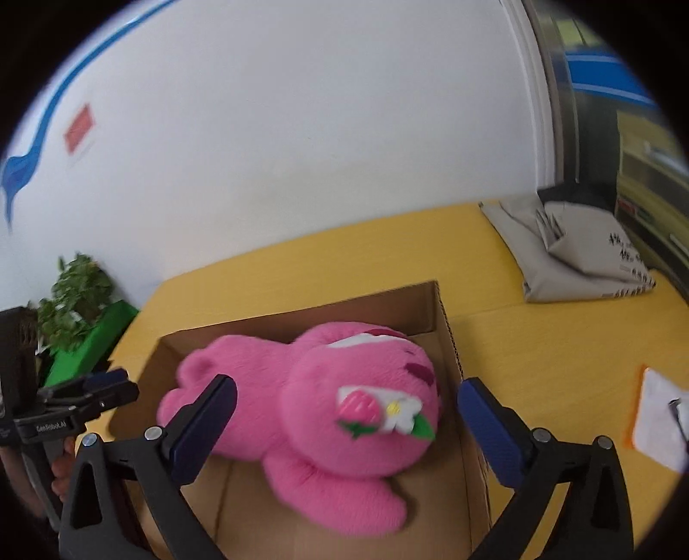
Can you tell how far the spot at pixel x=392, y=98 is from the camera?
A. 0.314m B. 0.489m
B.
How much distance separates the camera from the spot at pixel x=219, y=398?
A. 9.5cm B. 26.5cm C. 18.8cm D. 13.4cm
A.
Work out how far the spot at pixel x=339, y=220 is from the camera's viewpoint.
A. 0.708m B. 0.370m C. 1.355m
A.
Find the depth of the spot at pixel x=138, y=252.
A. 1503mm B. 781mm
B.
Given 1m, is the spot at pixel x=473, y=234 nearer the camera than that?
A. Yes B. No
A.
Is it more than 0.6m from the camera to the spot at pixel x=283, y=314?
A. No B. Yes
A.
